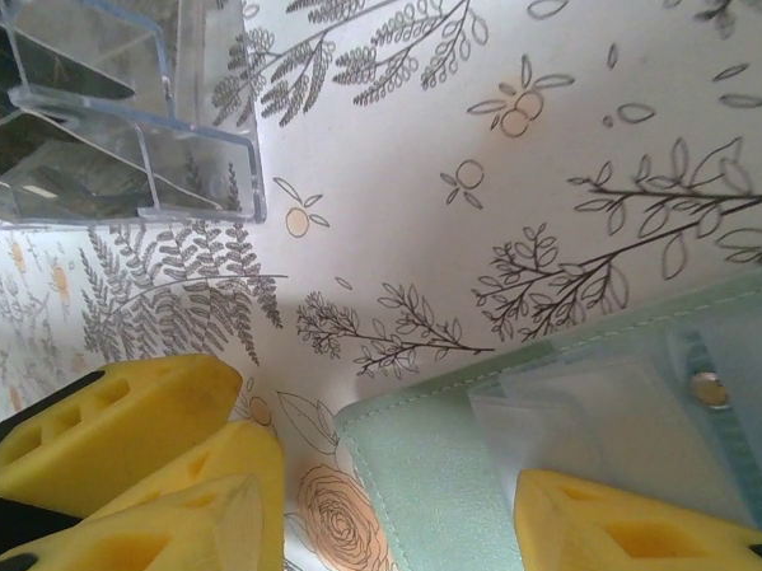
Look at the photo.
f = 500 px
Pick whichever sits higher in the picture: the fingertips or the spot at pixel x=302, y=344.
The spot at pixel x=302, y=344 is higher in the picture.
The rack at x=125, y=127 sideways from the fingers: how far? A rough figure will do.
Roughly 6 cm left.
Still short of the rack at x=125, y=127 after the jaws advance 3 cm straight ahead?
Yes.
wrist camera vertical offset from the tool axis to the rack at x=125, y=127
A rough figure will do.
6 cm up in the tool frame.
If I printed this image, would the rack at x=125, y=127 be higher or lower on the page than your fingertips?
In the image, the rack at x=125, y=127 appears higher than the fingertips.
